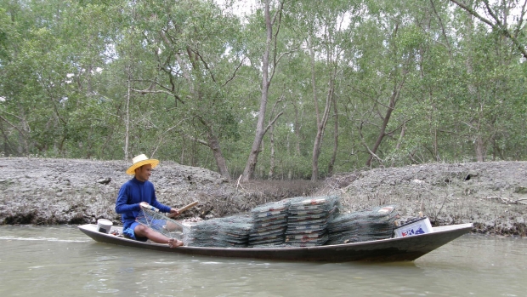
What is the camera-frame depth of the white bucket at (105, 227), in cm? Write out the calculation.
Opposite edges: (96, 224), (113, 224)
Physical span parallel to the image plane ~ 26.7 cm
Span in pixels = 113 - 96 = 17 px
Focal length ~ 420 px
Distance = focal length * physical span / span in pixels = 420 * 26.7 / 17 = 659.6 cm
